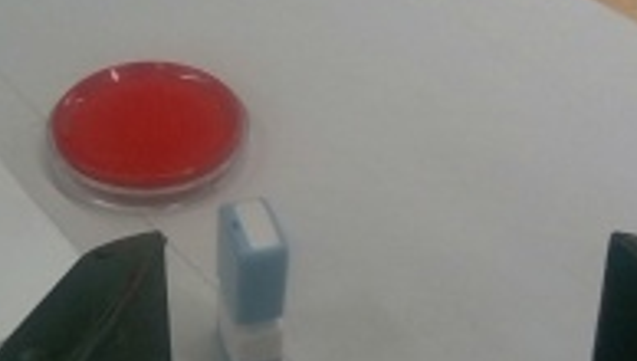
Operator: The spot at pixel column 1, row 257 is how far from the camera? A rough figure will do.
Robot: 254 mm or so.
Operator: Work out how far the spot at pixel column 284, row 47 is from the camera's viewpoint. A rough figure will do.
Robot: Approximately 362 mm.
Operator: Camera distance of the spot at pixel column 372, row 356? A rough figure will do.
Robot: 238 mm from the camera.
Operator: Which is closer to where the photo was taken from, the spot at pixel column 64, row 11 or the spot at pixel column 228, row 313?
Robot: Looks like the spot at pixel column 228, row 313.
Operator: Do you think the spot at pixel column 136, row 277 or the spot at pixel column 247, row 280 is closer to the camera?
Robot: The spot at pixel column 136, row 277, I think.
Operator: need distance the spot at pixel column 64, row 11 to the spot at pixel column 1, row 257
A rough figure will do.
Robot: Somewhere around 161 mm.
